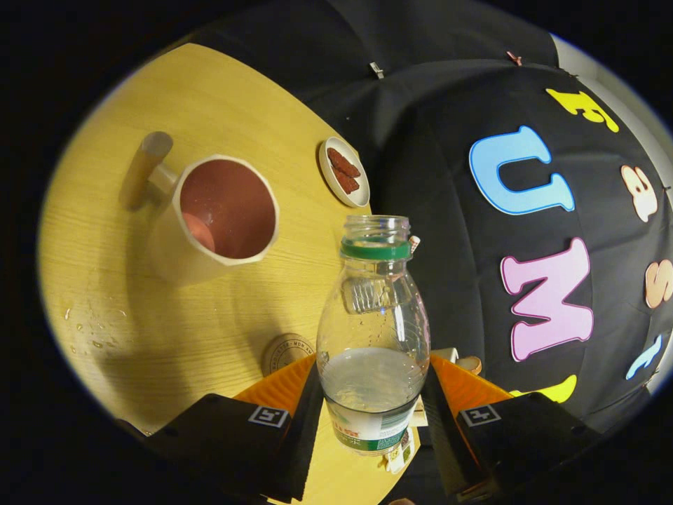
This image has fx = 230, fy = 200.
depth reading for point 320,174: 488 millimeters
straight-line distance point 546,213 to point 320,174: 598 millimeters
spatial distance point 447,396 to point 382,163: 759 millimeters
estimated 3D distance, point 359,397 to point 467,346: 563 millimeters
